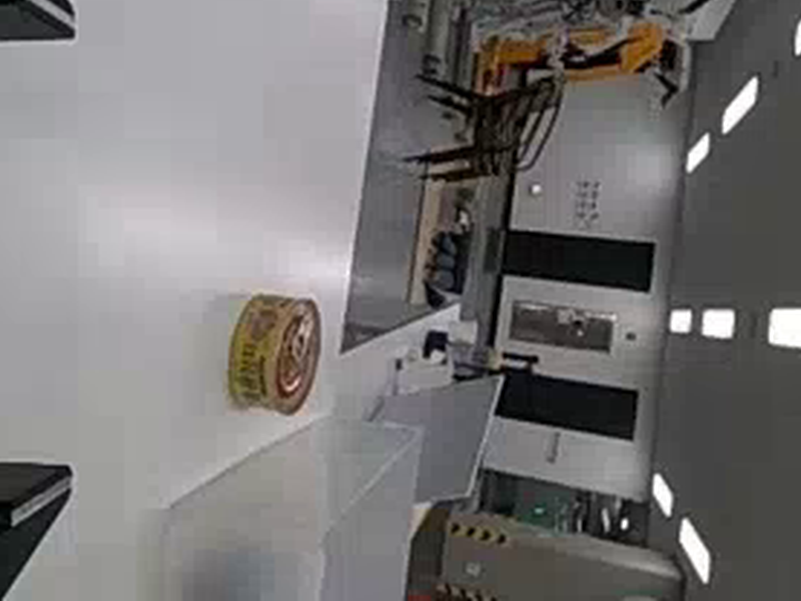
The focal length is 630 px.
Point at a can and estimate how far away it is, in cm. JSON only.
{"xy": [276, 342], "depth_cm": 37.7}
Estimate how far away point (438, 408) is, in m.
1.100
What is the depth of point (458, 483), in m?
0.847
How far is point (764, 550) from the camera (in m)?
4.716
